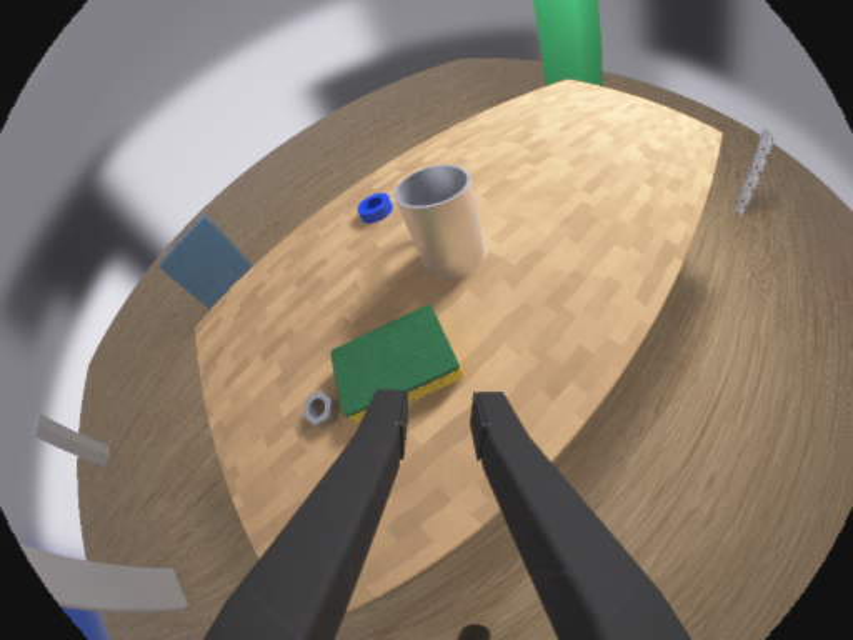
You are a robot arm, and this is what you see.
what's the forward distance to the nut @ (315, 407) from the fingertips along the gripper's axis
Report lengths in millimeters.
Estimated 159 mm.
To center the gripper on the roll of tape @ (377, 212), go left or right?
Left, judging by the image.
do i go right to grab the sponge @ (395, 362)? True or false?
False
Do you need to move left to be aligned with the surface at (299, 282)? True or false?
True
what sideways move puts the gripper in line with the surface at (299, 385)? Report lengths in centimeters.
Probably 15.3 cm to the left.
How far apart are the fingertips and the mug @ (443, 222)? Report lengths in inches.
8.0 in from the fingertips.
